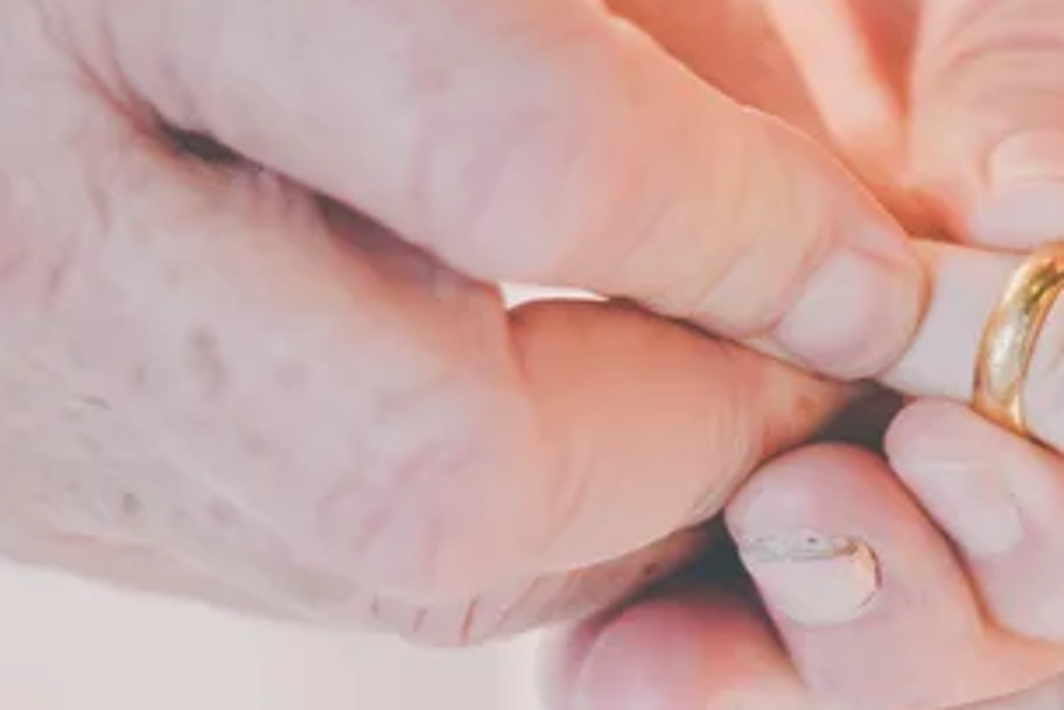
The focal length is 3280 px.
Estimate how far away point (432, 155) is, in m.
0.285
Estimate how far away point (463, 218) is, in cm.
28.8
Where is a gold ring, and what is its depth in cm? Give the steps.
Pixel: (1023, 330)
Edge pixels: (985, 417), (1058, 246)
Apparent span = √((1058 - 985)² + (417 - 246)²) = 186 px
Actual span ≈ 1.9 cm
Depth = focal length × actual span / apparent span = 3280 × 1.9 / 186 = 33.5 cm
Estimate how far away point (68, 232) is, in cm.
29.3
